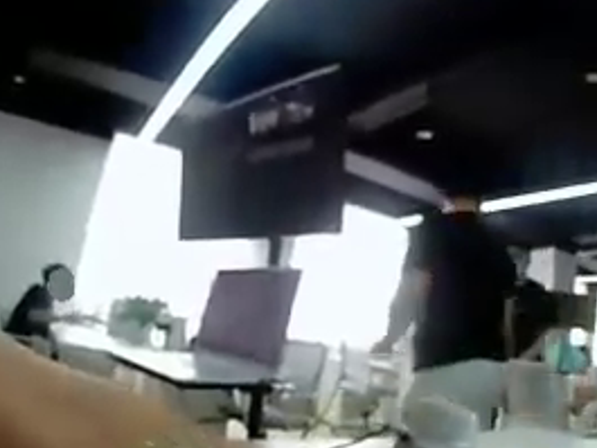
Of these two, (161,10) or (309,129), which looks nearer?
(309,129)

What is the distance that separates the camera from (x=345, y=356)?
461.4 centimetres

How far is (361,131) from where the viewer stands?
14.067 ft

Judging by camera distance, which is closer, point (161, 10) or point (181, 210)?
point (181, 210)

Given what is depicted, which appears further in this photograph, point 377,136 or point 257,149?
point 377,136

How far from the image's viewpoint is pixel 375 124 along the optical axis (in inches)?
163.22

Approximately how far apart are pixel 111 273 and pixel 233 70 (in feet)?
8.368

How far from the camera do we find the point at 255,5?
2.501 m

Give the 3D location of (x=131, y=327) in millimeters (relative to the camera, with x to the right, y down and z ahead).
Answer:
(-1110, 664, 2962)

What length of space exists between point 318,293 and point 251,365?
15.101ft

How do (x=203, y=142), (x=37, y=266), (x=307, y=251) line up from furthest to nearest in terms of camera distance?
(x=307, y=251)
(x=37, y=266)
(x=203, y=142)

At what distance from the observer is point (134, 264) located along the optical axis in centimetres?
493.2

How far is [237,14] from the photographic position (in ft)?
8.565

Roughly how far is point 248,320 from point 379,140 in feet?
11.609

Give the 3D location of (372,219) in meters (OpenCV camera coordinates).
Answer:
(0.965, -0.063, 6.153)

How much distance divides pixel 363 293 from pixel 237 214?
4.852 m

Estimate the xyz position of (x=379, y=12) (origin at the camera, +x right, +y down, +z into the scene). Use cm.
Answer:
(48.3, -134.7, 278.2)

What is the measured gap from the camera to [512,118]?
3492 millimetres

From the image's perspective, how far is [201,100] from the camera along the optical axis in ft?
14.135

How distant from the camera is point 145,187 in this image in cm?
515.1

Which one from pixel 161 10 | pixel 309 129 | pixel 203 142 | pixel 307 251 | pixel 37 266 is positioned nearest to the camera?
pixel 309 129

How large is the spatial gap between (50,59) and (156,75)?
105.0 centimetres

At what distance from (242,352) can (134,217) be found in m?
4.306
